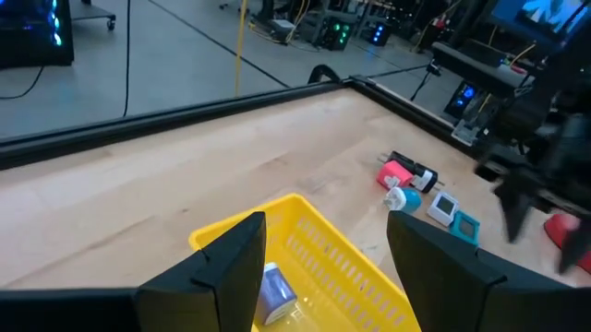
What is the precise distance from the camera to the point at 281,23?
411.9cm

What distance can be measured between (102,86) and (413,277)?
2.27 metres

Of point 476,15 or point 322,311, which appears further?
point 476,15

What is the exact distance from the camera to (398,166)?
1.466ft

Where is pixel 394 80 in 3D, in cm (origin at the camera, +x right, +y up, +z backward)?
(130.7, 119.7, -403.2)

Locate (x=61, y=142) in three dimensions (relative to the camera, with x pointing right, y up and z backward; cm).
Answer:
(-23.3, 2.6, -29.2)

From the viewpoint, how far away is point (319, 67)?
0.75 meters

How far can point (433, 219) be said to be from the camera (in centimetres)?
42.4

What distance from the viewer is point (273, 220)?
272mm

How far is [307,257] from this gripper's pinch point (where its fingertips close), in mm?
179

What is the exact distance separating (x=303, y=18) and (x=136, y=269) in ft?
16.09

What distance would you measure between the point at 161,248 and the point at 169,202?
0.06m

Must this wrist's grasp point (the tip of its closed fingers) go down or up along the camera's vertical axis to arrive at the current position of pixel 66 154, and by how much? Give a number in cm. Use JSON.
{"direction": "up", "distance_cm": 3.4}

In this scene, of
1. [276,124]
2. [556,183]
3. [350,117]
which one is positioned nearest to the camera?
[556,183]

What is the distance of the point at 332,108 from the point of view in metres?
0.63

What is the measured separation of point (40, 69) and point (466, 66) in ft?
7.55

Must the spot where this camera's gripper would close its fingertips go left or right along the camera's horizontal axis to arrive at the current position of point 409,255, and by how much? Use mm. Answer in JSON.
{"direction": "right", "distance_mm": 23}

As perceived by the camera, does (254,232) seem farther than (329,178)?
No

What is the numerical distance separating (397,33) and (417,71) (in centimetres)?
123.6

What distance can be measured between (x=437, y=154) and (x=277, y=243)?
0.47 m

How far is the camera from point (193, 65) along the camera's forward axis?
258.2cm

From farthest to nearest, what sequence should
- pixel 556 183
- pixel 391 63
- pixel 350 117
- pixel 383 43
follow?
pixel 383 43 → pixel 391 63 → pixel 350 117 → pixel 556 183

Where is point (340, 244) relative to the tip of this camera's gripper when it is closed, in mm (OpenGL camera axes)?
(26, -45, -143)

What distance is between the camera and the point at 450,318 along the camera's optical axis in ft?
0.23

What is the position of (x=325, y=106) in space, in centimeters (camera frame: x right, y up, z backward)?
(5.8, 13.2, -63.0)

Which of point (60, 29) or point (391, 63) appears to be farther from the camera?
point (391, 63)

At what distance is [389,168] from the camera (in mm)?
440
